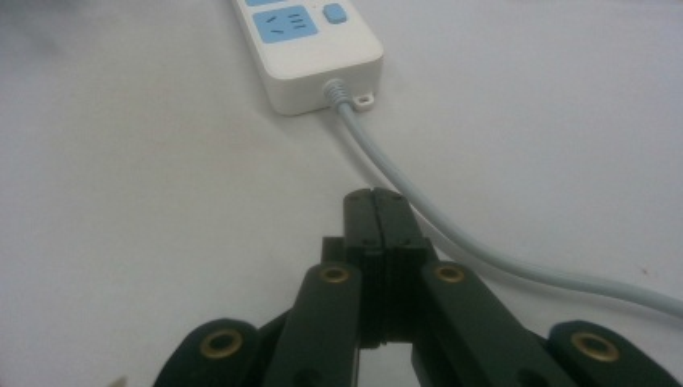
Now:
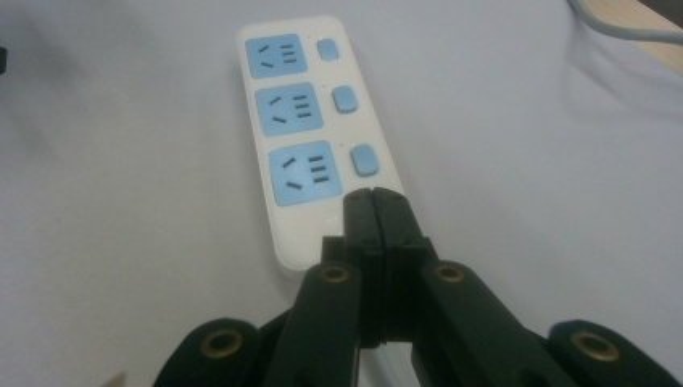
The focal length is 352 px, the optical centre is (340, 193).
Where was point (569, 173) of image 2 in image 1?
[516, 34]
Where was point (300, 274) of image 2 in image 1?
[289, 89]
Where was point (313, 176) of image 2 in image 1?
[292, 25]
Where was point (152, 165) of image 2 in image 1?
[152, 56]
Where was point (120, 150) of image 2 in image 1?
[123, 49]
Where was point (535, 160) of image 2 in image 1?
[485, 28]
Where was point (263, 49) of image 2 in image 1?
out of view
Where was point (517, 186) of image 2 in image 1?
[473, 45]
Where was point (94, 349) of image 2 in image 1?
[109, 176]
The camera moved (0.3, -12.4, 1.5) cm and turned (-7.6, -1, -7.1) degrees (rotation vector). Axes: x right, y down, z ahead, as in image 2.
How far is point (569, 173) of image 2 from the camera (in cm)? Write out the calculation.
Same point in image 1: (516, 34)
Lens distortion: small
Without the rotation = (516, 34) rotated by (7.6, 1, 7.1) degrees = (559, -2)
Disparity in y = -2 − 173 = -175 px
Pixels from centre = -2 − 193 = -195 px
Depth = (focal length × move down − pixels from centre × move ahead) / disparity = (352 × (-12.4) − (-195) × 1.5) / (-175) = (-4364.8 − (-292.5)) / (-175) = -4072.3 / (-175) = 23.3 cm
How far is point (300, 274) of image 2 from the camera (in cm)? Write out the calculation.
Same point in image 1: (289, 89)
Lens distortion: small
Without the rotation = (289, 89) rotated by (7.6, 1, 7.1) degrees = (310, 31)
Disparity in y = 31 − 274 = -243 px
Pixels from centre = 31 − 193 = -162 px
Depth = (focal length × move down − pixels from centre × move ahead) / disparity = (352 × (-12.4) − (-162) × 1.5) / (-243) = (-4364.8 − (-243)) / (-243) = -4121.8 / (-243) = 17.0 cm
